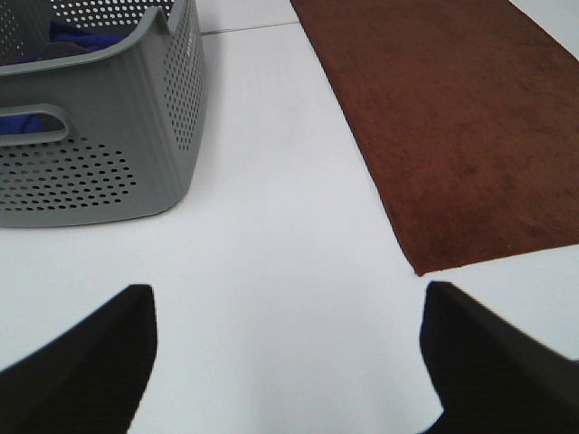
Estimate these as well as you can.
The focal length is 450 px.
How far the fingers are from the basket located at x=109, y=154? Reply in plain English. The basket located at x=109, y=154 is 304 mm away.
